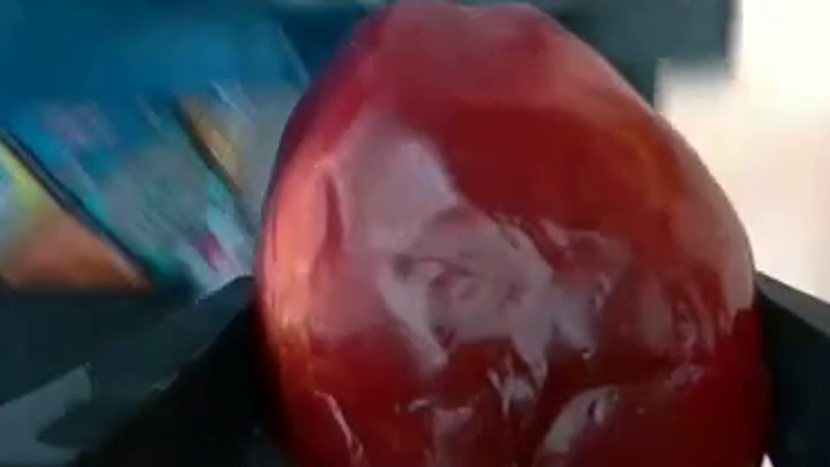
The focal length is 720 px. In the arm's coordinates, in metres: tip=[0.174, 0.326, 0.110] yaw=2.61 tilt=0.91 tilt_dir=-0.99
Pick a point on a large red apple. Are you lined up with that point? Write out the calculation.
Large red apple: pixel (507, 264)
Spot straight below the gripper: (800, 251)
Offset right in the picture ≈ 0.023 m, ignoring height (the point only appears left of the landing spot because of the viewpoint)
Offset up in the picture ≈ 0.010 m
Picture right, in the arm's axes = (cos(yaw), sin(yaw)) = (cos(2.61), sin(2.61)) = (-0.862, 0.507)
Picture up, in the arm's axes = (-sin(yaw), cos(yaw)) = (-0.507, -0.862)
Move = offset right × picture right + offset up × picture up = 0.023 × (-0.862, 0.507) + 0.010 × (-0.507, -0.862) = (-0.025, 0.003) m
New position = tip + move = (0.174, 0.326) + (-0.025, 0.003) = (0.149, 0.329) m
Length of the move = √((-0.025)² + 0.003²) = 0.025 m
Lined up (within 0.02 m)? 0.025 ≥ 0.02, so no
